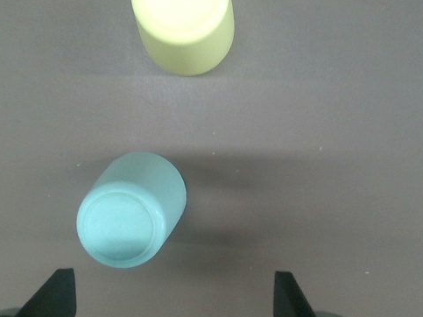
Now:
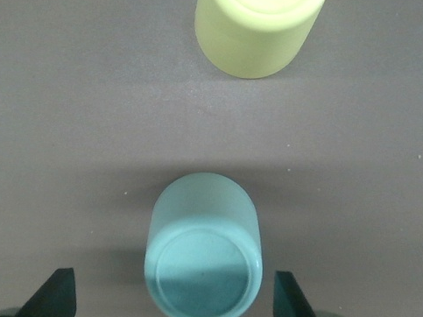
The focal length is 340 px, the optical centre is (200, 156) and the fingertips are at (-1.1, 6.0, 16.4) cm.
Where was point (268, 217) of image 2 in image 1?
[195, 193]
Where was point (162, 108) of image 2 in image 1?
[111, 96]
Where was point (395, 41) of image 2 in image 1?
[305, 52]
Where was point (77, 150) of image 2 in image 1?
[39, 127]
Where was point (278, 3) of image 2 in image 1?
[185, 24]
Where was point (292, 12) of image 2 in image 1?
[195, 32]
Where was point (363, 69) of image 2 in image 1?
[278, 73]
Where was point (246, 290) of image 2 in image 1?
[149, 244]
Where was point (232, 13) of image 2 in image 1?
[149, 31]
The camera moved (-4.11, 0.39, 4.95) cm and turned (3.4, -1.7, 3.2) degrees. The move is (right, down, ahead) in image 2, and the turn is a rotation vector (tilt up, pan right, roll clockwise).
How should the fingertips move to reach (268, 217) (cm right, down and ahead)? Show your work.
Same point in image 1: (195, 193)
Lens distortion: small
With the camera's turn undone = (195, 193) rotated by (-3.4, 1.7, -3.2) degrees = (208, 214)
Shift in x = 208 − 268 = -60 px
Pixels from centre = 208 − 200 = 8 px
Depth = (focal length × move right − pixels from centre × move ahead) / shift = (340 × (-4.11) − 8 × 4.95) / (-60) = (-1397.4 − 39.6) / (-60) = -1437 / (-60) = 23.9 cm
Right of the camera = (x − centre x) × depth / focal length = (268 − 200) × 23.9 / 340 = 4.8 cm
Down from the camera = (y − centre y) × depth / focal length = (217 − 156) × 23.9 / 340 = 4.3 cm
From the fingertips = (right, down, depth) − fingertips = (4.8, 4.3, 23.9) − (-1.1, 6.0, 16.4) = (5.9, -1.7, 7.5) cm
Is that point where the fingertips would close? no
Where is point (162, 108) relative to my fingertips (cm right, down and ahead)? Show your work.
Same point in image 1: (111, 96)
Lens distortion: small
With the camera's turn undone = (111, 96) rotated by (-3.4, 1.7, -3.2) degrees = (120, 122)
Shift in x = 120 − 162 = -42 px
Pixels from centre = 120 − 200 = -80 px
Depth = (focal length × move right − pixels from centre × move ahead) / shift = (340 × (-4.11) − (-80) × 4.95) / (-42) = (-1397.4 − (-396)) / (-42) = -1001.4 / (-42) = 23.8 cm
Right of the camera = (x − centre x) × depth / focal length = (162 − 200) × 23.8 / 340 = -2.7 cm
Down from the camera = (y − centre y) × depth / focal length = (108 − 156) × 23.8 / 340 = -3.4 cm
From the fingertips = (right, down, depth) − fingertips = (-2.7, -3.4, 23.8) − (-1.1, 6.0, 16.4) = (-1.6, -9.4, 7.4) cm
Is that point where the fingertips would close? no
